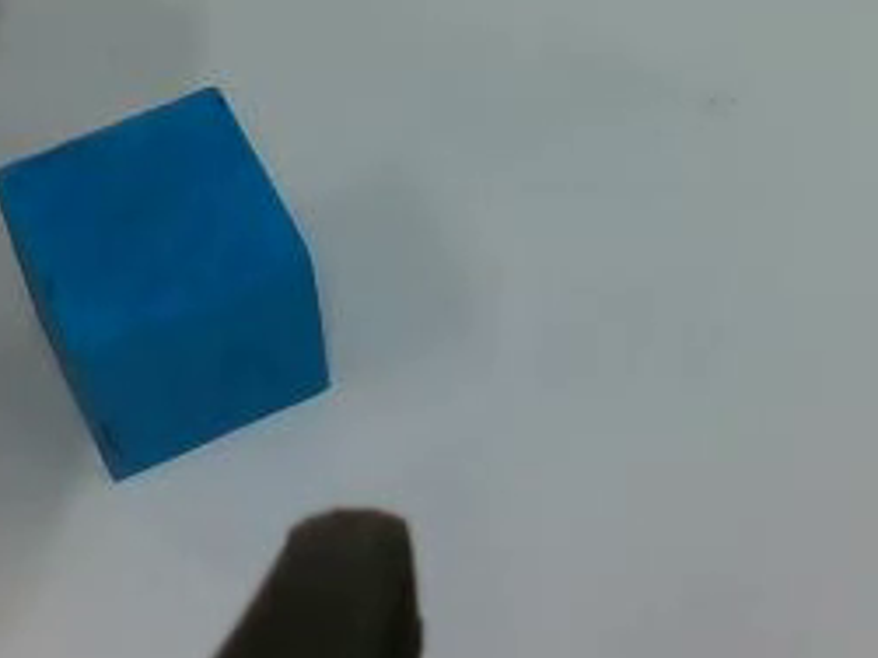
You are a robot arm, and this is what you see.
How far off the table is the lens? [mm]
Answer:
387
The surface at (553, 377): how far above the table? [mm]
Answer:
0
